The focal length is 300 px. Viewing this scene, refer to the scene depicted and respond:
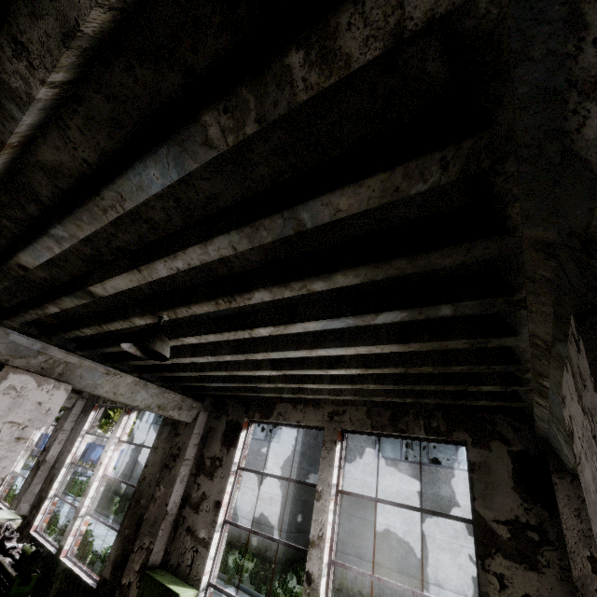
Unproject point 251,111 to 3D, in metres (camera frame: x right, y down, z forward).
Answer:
(-0.17, -0.68, 1.08)

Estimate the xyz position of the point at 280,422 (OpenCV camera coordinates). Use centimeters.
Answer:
(-32, 216, 523)

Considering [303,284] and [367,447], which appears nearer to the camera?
[303,284]

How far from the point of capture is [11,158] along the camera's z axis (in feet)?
5.32

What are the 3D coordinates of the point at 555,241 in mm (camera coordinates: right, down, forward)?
(846, -189, 983)

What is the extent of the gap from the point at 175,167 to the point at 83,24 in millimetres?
508

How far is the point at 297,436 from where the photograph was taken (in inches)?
629

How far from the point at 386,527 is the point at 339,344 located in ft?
42.1

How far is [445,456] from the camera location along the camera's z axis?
25.4 meters

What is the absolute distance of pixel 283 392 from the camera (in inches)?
189

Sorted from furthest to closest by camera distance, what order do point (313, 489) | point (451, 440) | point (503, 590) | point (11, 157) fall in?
point (313, 489) → point (451, 440) → point (503, 590) → point (11, 157)

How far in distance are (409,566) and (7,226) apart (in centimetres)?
1473

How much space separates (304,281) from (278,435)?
3714 cm

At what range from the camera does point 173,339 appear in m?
3.46

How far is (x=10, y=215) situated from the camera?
2.23 meters

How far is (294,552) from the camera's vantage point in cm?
1396

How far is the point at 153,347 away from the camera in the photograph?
260 centimetres

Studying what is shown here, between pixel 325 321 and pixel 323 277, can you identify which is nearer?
pixel 323 277

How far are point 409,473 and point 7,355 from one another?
13.5 m

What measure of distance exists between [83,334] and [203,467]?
3.29 meters

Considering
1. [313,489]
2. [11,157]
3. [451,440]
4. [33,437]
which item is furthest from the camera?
[313,489]

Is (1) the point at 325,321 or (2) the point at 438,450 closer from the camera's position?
(1) the point at 325,321

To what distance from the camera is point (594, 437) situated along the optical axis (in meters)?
0.82
